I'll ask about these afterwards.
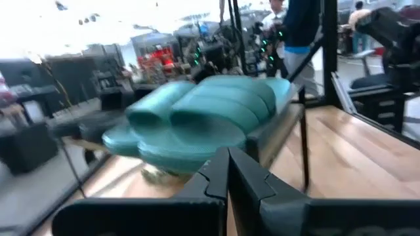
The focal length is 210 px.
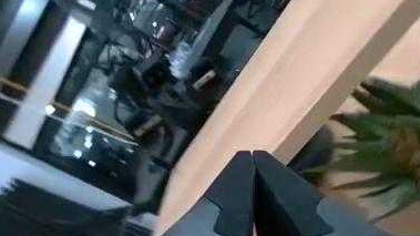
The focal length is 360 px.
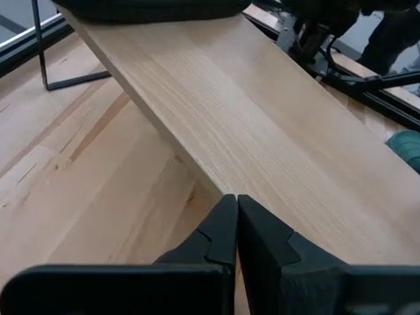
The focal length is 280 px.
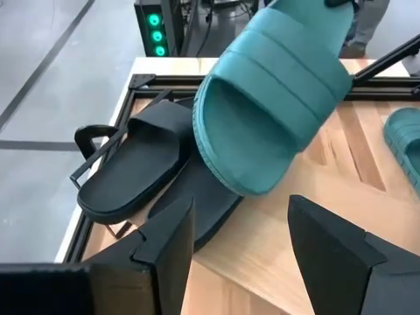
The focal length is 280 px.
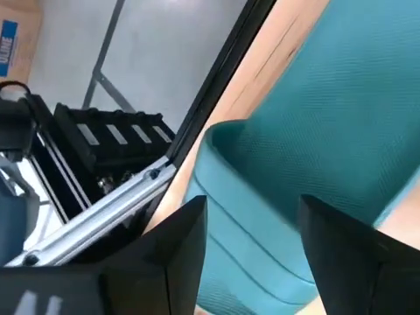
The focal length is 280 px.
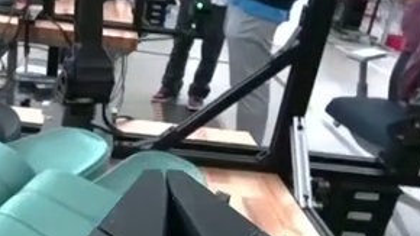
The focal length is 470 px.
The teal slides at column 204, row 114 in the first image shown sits 0.2m from the camera.
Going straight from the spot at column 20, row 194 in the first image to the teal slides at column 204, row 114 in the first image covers 3.1m.
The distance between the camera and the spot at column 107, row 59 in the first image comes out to 4.7m.
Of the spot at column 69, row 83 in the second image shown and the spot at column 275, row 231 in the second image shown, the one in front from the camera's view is the spot at column 275, row 231 in the second image shown.
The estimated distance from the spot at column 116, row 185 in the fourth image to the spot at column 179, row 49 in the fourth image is 1.9m.
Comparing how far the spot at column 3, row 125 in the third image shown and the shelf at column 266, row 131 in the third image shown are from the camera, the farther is the spot at column 3, row 125 in the third image shown.
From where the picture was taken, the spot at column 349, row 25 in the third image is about 0.5m away.
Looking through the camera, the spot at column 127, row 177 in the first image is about 0.5m away.
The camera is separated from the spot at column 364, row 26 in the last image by 4.9m.
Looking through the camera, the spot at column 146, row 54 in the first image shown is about 4.7m away.
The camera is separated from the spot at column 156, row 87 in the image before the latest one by 1.5m.
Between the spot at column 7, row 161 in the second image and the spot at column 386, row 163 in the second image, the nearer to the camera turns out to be the spot at column 386, row 163 in the second image.
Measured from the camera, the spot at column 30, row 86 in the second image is 3.7m away.
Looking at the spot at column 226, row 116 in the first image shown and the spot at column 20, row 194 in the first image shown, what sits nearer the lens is the spot at column 226, row 116 in the first image shown.
